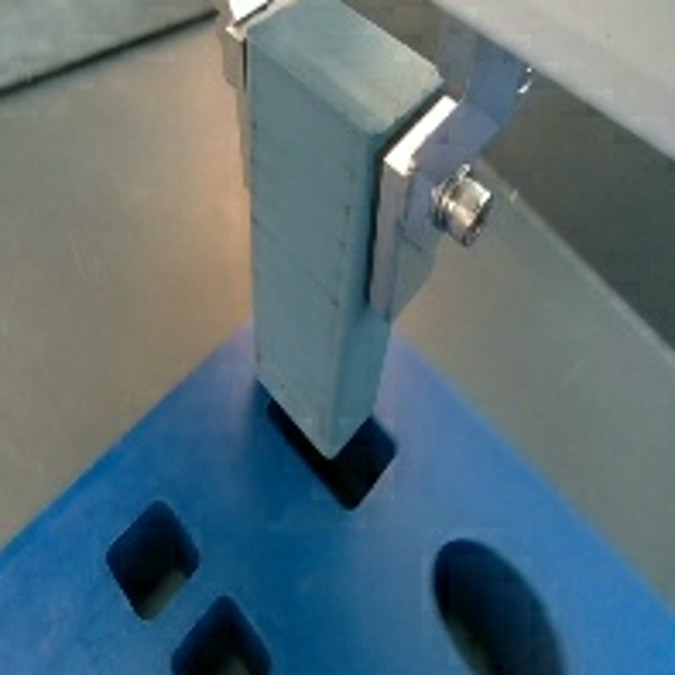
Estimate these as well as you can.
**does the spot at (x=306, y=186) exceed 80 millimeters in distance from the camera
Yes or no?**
Yes.

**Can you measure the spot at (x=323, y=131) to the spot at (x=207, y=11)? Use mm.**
Around 339 millimeters.

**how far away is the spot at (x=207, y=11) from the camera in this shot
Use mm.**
Around 397 millimeters.

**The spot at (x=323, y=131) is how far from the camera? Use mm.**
Around 110 millimeters.

